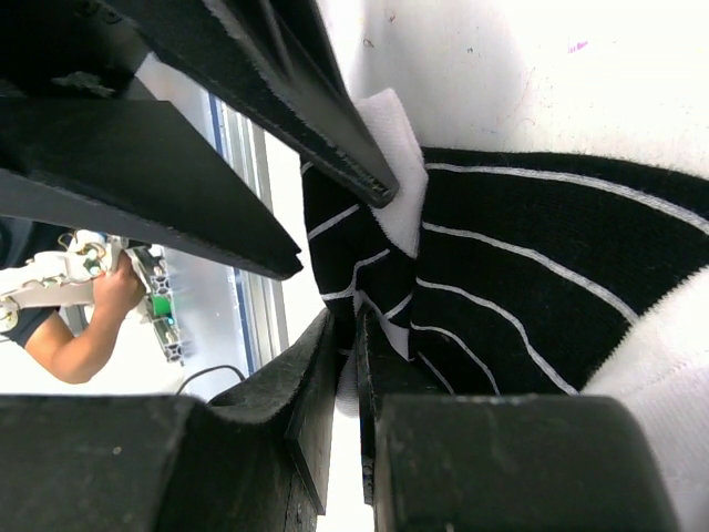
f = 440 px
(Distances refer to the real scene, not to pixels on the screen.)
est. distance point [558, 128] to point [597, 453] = 80 millimeters.
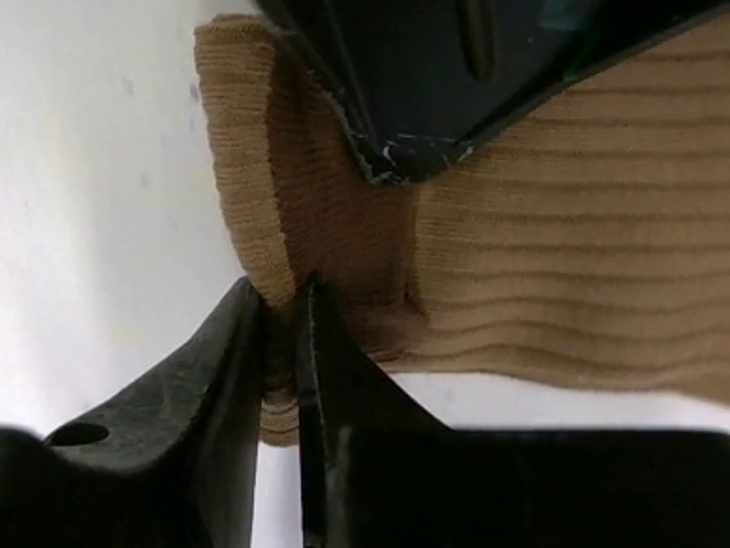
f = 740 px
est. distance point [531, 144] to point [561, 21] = 49 millimeters.
